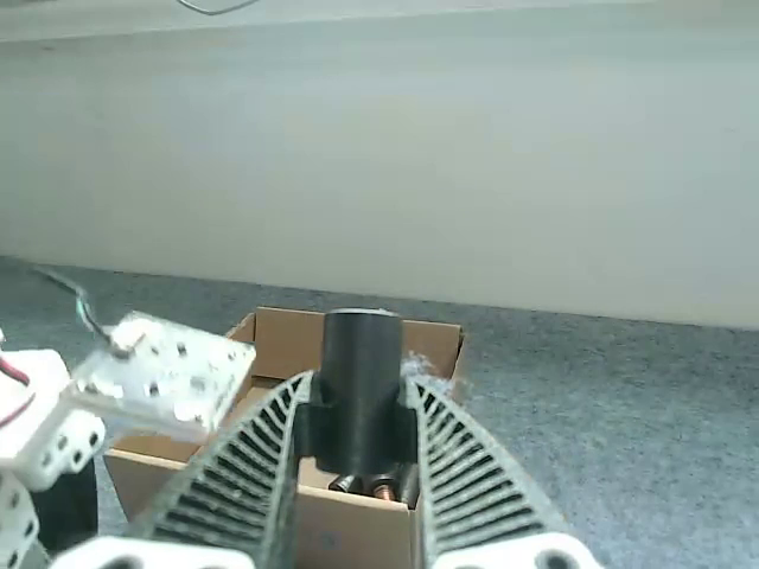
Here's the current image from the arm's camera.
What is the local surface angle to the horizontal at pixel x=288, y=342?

70°

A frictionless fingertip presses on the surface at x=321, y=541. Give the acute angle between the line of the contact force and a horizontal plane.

1°

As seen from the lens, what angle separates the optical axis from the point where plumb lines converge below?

65°

